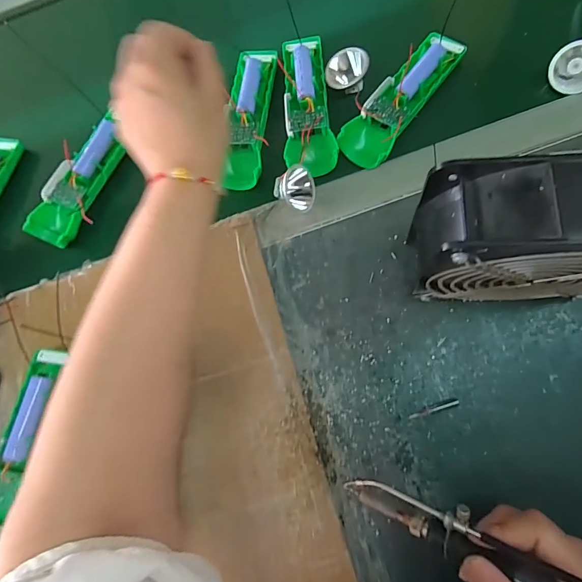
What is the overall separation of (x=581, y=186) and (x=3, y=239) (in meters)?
0.544

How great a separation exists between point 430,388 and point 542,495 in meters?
0.106

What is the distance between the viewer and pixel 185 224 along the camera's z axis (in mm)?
240

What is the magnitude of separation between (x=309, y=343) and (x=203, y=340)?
95 millimetres

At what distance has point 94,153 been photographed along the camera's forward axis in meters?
0.391

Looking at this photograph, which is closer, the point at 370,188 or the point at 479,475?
the point at 479,475

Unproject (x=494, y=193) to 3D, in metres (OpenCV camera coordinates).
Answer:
(0.113, -0.054, 0.203)

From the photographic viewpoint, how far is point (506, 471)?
29.6cm

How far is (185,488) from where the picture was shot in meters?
0.329

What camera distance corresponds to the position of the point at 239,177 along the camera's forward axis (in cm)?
37.2

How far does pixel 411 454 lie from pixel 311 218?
8.67 inches

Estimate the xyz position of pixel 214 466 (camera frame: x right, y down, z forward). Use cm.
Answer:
(-6.1, 14.1, 32.6)

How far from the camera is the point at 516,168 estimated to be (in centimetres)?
19.7

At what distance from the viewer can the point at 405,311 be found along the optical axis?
0.332 metres

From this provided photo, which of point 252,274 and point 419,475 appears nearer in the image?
point 419,475

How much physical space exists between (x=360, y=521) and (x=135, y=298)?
0.240 metres

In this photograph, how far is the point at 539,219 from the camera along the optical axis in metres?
0.188

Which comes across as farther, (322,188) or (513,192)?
(322,188)

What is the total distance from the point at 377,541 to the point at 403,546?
20 mm

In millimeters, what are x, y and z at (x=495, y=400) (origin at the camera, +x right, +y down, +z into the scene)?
(166, 88, 306)

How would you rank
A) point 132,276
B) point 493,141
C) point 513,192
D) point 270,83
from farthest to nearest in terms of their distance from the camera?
point 270,83, point 493,141, point 132,276, point 513,192

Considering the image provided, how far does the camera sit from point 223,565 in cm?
30.5

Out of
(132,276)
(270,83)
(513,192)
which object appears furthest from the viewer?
(270,83)
